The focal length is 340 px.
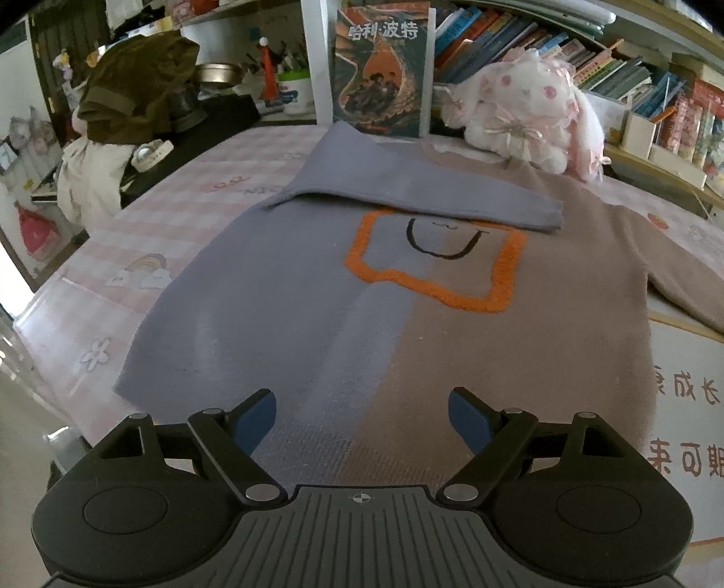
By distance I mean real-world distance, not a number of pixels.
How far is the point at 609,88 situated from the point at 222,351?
26.03 inches

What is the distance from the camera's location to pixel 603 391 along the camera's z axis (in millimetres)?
168

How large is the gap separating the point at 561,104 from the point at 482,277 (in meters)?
0.303

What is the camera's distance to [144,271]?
294 millimetres

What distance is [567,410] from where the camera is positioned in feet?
0.540

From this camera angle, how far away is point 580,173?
365mm

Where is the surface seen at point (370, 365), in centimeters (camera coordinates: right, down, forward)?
(0.5, 3.1, 19.5)

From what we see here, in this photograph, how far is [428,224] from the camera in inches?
11.00

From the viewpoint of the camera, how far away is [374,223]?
0.292 m

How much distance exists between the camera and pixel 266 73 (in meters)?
0.525

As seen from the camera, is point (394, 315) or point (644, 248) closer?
point (394, 315)

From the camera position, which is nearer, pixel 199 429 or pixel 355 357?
pixel 199 429

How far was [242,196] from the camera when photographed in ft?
1.236

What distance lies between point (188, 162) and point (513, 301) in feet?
1.856

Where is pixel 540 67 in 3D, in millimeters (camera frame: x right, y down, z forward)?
(228, -313, 304)

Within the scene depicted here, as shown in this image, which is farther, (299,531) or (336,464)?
(336,464)

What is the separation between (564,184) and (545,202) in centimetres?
6.6

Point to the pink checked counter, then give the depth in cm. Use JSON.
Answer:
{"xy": [150, 235], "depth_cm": 34.1}
